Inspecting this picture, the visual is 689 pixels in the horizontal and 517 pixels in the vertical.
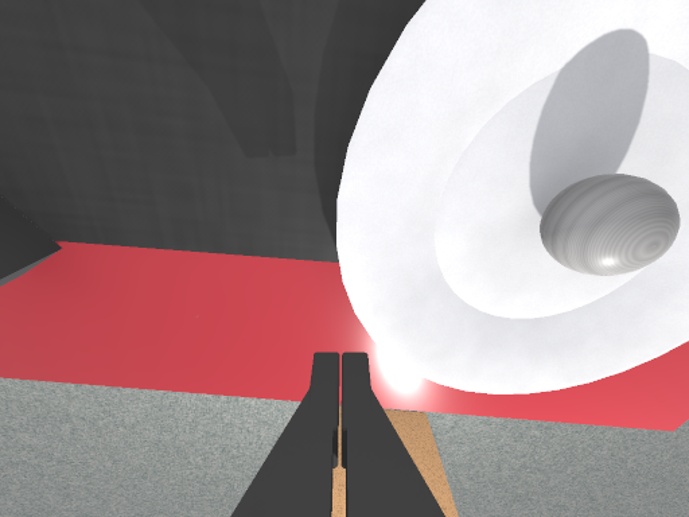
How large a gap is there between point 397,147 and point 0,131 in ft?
0.50

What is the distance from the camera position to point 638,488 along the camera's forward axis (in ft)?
5.50

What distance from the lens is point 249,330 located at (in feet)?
0.52

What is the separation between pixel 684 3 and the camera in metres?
0.09

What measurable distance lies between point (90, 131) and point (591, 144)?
0.662ft

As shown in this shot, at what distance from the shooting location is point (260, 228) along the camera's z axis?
129mm

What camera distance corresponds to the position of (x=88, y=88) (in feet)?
0.33

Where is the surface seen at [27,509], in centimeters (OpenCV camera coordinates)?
(-172.4, 136.5, 148.7)

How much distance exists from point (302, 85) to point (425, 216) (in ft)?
0.24

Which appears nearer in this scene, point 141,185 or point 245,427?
point 141,185

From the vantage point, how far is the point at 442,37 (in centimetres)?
8.4

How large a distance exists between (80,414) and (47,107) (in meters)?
1.58

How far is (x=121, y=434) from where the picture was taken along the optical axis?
120.7cm

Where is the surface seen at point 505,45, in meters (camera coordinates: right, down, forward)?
(0.053, -0.071, 0.091)

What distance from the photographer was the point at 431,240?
0.13 meters

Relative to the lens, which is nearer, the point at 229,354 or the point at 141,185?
the point at 141,185

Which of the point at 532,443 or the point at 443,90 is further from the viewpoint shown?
the point at 532,443
